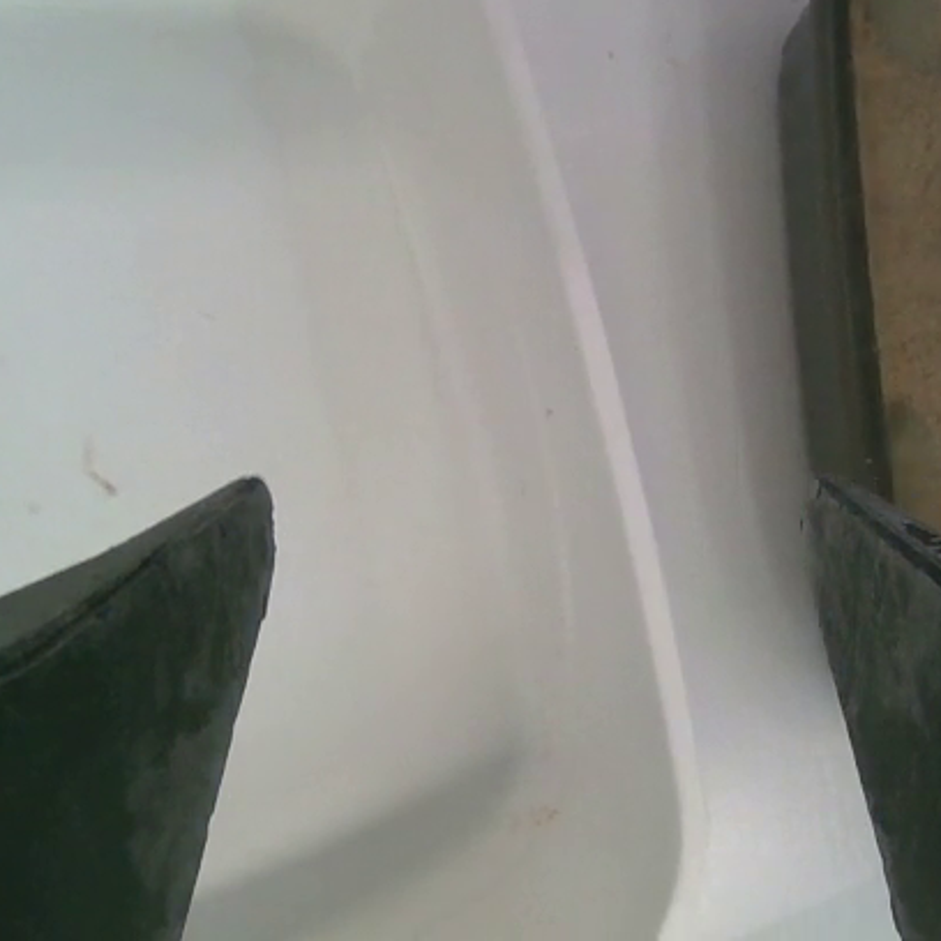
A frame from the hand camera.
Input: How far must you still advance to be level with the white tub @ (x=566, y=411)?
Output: 8.3 cm
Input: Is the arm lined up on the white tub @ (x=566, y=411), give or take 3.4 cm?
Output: No
